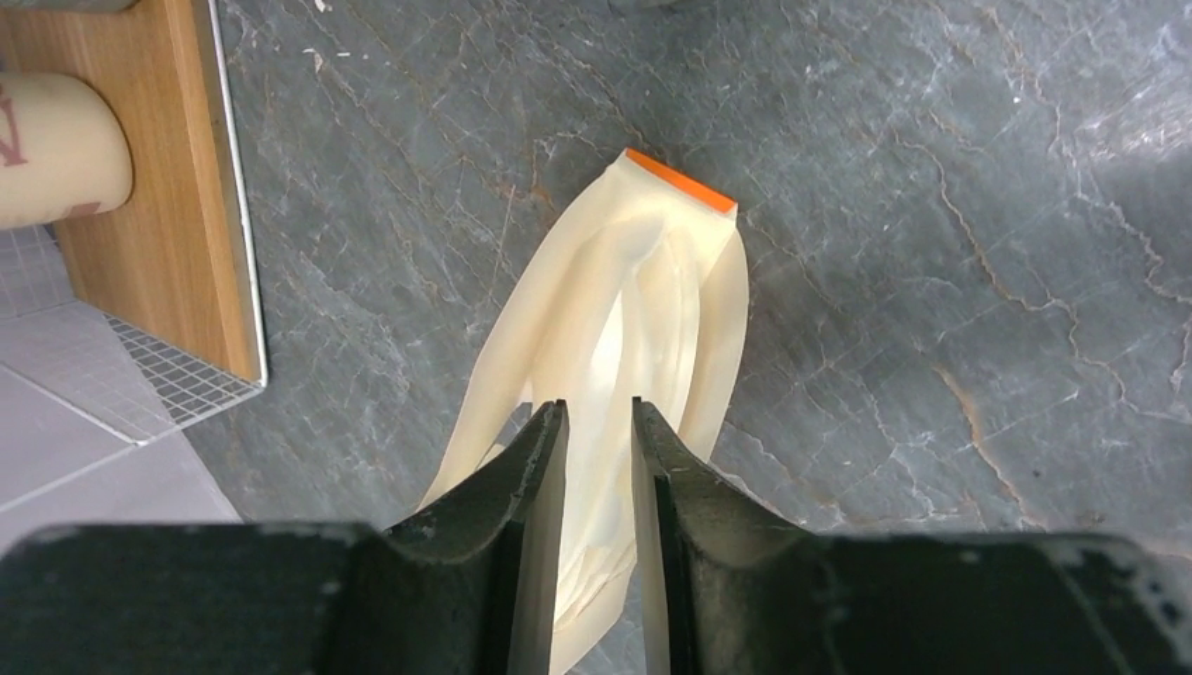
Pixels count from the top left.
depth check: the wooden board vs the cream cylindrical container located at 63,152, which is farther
the wooden board

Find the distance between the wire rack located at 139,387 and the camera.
47.1 centimeters

